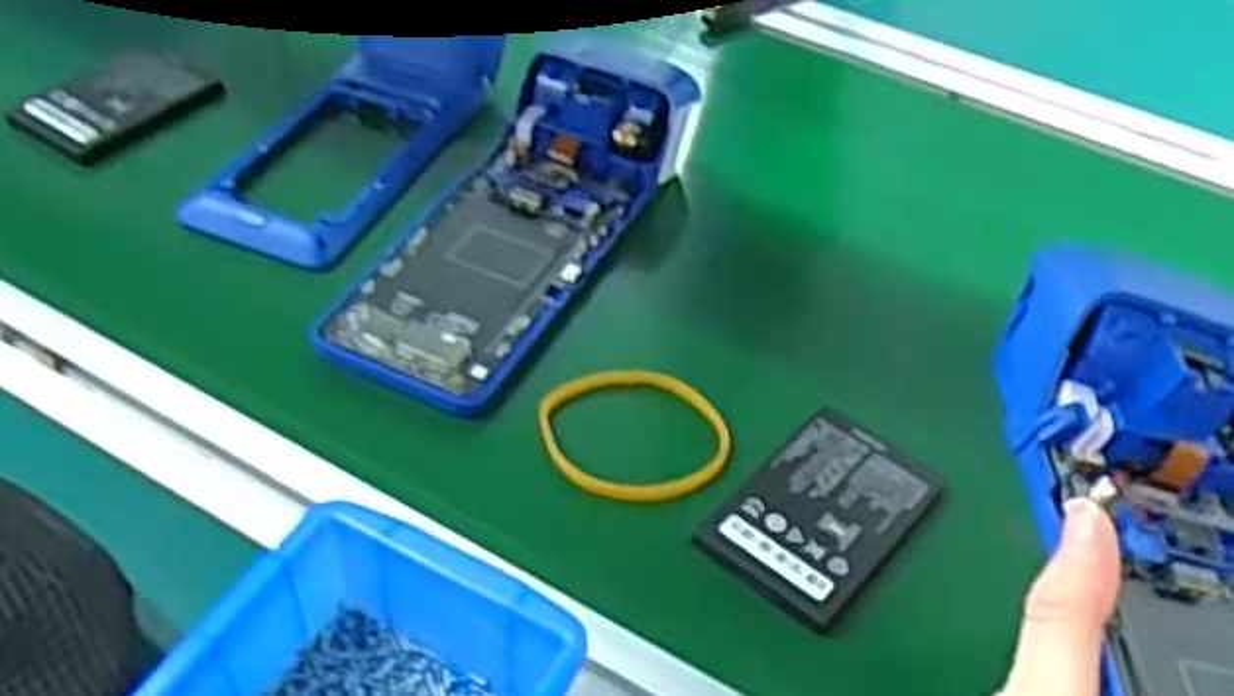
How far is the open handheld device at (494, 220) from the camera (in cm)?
54.1
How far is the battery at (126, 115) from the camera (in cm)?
61.6
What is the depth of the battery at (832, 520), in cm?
44.8
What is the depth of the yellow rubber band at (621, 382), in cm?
47.2
